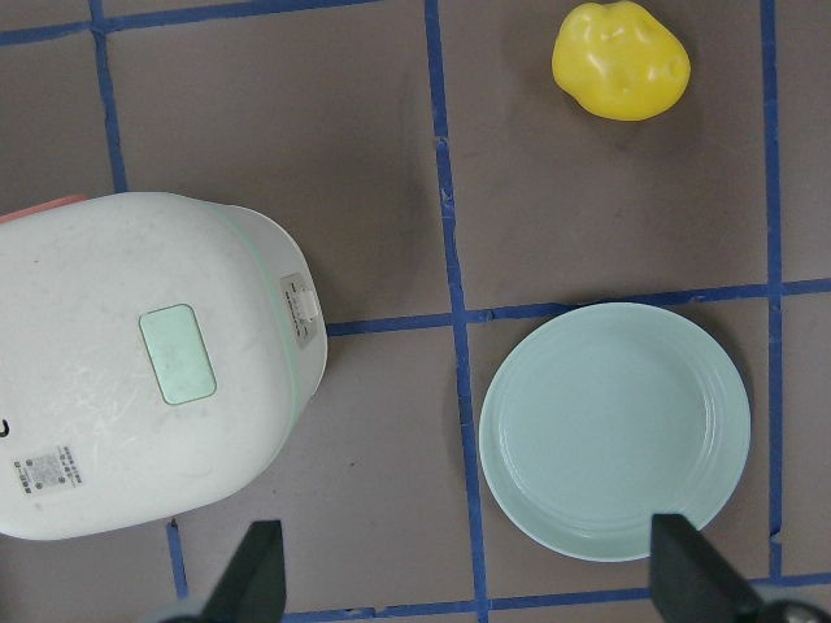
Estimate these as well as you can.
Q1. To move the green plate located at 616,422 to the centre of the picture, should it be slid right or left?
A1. left

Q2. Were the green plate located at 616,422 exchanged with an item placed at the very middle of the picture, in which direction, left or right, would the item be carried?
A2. right

